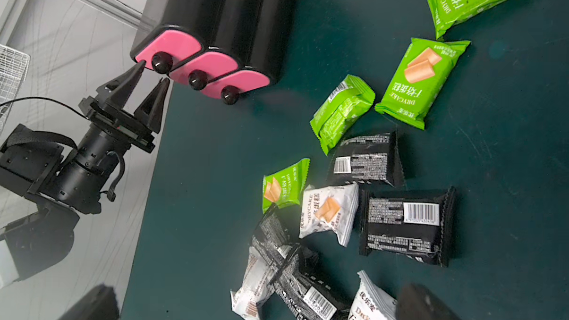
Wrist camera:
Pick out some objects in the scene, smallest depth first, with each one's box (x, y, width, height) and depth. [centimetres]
1. black snack packet: [358, 186, 98, 81]; 24.9 cm
2. green snack packet: [375, 38, 95, 92]; 28.5 cm
3. black snack packet: [327, 132, 77, 55]; 29.0 cm
4. white snack packet: [299, 184, 59, 63]; 30.7 cm
5. green snack packet: [310, 75, 65, 80]; 33.1 cm
6. black snack packet: [252, 204, 47, 75]; 34.5 cm
7. green snack packet: [263, 159, 47, 54]; 38.7 cm

